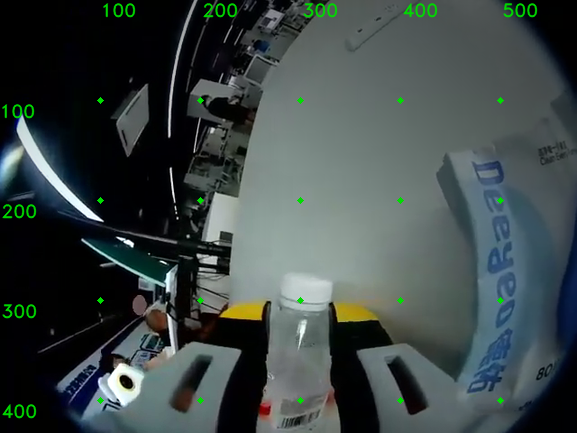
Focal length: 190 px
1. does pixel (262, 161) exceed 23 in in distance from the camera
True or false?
False
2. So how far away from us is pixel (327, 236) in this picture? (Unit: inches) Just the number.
6.1
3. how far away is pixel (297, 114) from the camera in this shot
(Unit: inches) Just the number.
10.7
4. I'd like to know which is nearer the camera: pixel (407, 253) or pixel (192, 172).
pixel (407, 253)
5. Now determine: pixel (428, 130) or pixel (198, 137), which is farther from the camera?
pixel (198, 137)
